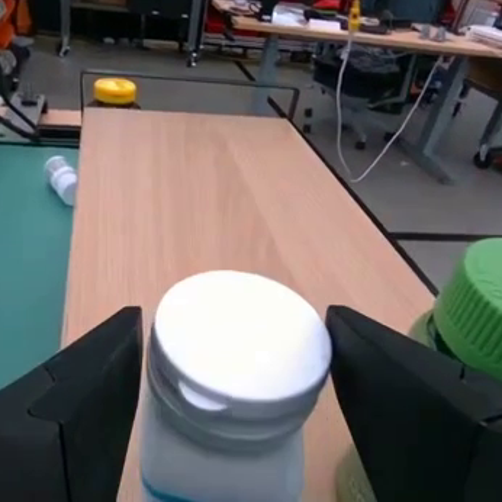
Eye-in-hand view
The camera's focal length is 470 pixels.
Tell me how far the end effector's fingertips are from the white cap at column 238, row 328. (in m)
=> 0.013
